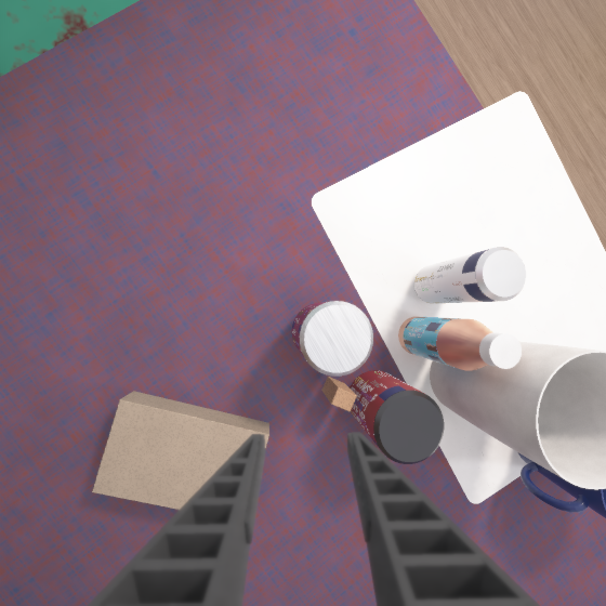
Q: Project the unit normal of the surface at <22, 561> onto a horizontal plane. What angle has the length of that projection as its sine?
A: 0°
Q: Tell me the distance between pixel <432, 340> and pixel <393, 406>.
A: 85 mm
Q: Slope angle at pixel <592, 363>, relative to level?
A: 90°
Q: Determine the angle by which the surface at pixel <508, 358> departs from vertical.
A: 90°
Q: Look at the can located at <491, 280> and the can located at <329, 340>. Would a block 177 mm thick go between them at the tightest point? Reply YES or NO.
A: NO
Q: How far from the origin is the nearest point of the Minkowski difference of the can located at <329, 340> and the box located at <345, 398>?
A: 24 mm
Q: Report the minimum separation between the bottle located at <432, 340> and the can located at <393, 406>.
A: 39 mm
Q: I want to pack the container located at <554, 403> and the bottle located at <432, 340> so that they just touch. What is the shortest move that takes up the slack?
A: 6 mm
